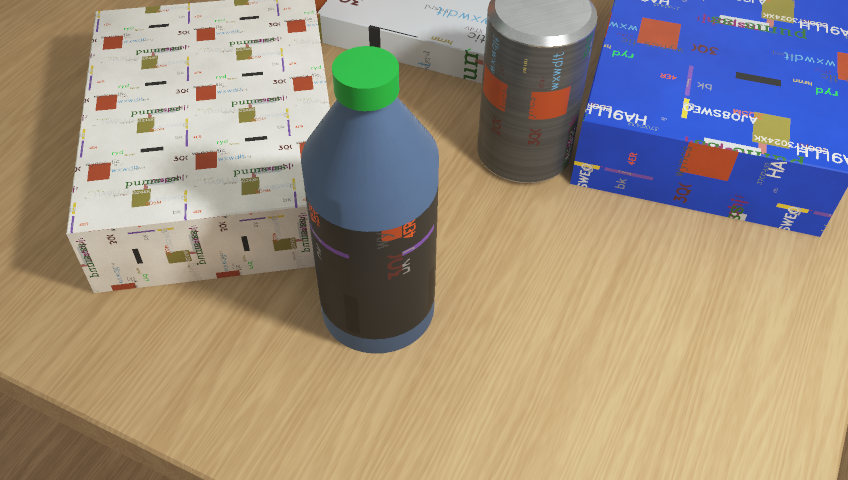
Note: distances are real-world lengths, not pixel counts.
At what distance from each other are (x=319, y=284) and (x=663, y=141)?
233 mm

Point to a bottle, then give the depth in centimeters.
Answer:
[372, 207], 41.2 centimeters

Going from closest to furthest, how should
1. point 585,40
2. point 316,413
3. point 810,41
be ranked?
point 316,413 < point 585,40 < point 810,41

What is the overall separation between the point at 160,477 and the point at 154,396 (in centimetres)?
100.0

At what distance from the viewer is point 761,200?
0.559 metres

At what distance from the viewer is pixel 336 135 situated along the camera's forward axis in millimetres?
405

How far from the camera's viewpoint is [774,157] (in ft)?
1.746

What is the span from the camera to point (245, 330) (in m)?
0.518

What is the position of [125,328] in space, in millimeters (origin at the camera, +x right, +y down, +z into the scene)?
(-177, 53, 518)

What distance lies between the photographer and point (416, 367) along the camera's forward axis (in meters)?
0.502

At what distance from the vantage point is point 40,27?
2.315 feet

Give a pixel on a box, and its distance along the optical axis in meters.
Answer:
(196, 142), 0.538 meters

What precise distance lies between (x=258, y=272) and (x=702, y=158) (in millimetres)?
287

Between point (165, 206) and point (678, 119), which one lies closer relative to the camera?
point (165, 206)

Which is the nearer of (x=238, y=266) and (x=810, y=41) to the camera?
(x=238, y=266)

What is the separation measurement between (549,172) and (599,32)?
180 mm

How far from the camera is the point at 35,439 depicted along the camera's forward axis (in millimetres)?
1445

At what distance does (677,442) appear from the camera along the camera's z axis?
47.3 cm

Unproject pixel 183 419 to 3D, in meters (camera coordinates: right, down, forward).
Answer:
(-0.132, 0.099, 0.480)
